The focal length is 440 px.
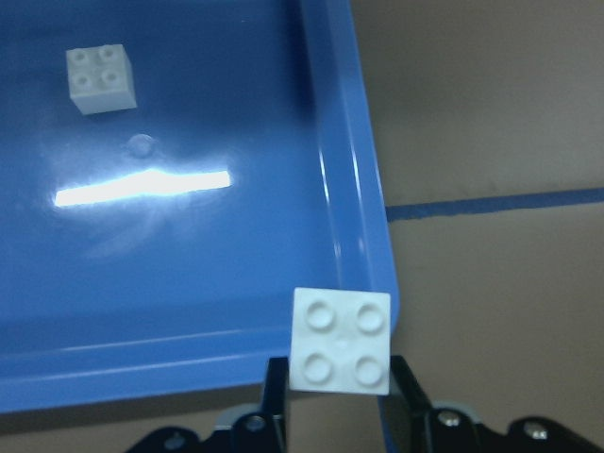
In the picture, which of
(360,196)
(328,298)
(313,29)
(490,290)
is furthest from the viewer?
(313,29)

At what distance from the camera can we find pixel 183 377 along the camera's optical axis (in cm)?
20.4

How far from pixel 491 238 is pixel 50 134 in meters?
0.273

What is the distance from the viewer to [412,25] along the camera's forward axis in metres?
0.306

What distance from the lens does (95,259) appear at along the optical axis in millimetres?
243

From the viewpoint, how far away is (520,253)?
26.9 centimetres

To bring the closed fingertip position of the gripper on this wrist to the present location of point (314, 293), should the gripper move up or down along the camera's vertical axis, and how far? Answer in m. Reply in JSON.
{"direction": "up", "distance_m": 0.036}

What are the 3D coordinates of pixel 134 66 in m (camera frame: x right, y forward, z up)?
(-0.107, 0.277, 0.101)

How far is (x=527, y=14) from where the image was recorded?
31.7cm

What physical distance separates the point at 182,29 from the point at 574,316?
0.304 meters

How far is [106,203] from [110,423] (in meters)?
0.118

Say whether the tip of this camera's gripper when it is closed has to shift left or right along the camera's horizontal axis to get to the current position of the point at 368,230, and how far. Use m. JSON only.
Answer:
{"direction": "right", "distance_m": 0.022}

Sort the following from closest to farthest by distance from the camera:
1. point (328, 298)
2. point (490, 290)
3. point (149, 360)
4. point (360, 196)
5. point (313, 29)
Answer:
point (328, 298), point (149, 360), point (360, 196), point (490, 290), point (313, 29)

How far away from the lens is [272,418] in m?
0.116

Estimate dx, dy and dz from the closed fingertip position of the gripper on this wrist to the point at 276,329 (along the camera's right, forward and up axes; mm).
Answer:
(-27, 81, 1)

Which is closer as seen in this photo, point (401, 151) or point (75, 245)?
point (75, 245)

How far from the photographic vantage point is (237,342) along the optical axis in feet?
0.762

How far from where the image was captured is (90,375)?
0.659 feet

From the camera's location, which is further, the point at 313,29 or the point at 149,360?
the point at 313,29

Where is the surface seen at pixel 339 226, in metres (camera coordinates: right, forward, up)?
(0.020, 0.255, 0.000)

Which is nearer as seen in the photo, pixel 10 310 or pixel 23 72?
pixel 10 310

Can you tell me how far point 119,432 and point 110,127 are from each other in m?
0.171

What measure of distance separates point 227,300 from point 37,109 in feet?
0.538

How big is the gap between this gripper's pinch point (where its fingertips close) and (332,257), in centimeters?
10.4

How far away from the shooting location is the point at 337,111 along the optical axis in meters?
0.257

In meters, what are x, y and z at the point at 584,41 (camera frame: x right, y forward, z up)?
(0.203, 0.316, 0.135)

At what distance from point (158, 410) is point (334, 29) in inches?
9.27
